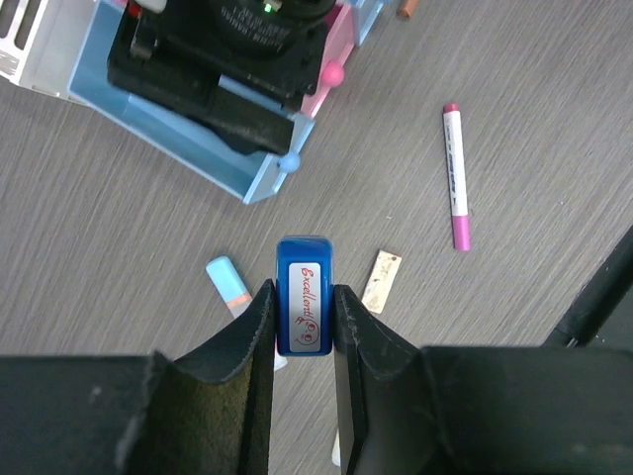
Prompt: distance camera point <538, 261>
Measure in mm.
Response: That's 333 millimeters.

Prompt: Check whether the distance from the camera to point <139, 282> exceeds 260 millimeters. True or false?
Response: True

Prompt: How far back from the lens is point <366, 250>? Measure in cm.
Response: Estimated at 35.1 centimeters.

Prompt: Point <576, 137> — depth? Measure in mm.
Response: Depth: 317 millimeters.

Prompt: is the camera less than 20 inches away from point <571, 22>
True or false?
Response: True

